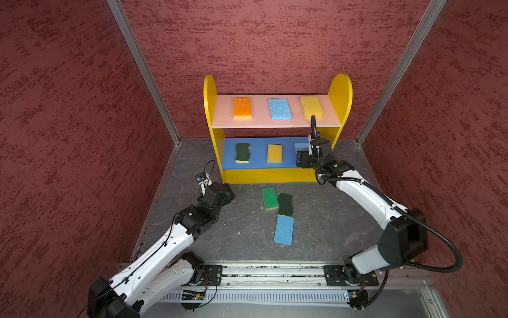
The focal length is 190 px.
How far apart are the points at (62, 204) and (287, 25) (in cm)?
97.0
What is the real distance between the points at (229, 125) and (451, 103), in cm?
79.2
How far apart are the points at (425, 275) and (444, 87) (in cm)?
73.9
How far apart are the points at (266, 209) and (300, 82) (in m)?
0.650
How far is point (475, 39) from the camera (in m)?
0.601
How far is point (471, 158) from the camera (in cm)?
61.1
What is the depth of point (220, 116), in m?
0.747
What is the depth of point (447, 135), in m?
0.689
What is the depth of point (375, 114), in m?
1.093
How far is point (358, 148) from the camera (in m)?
1.244
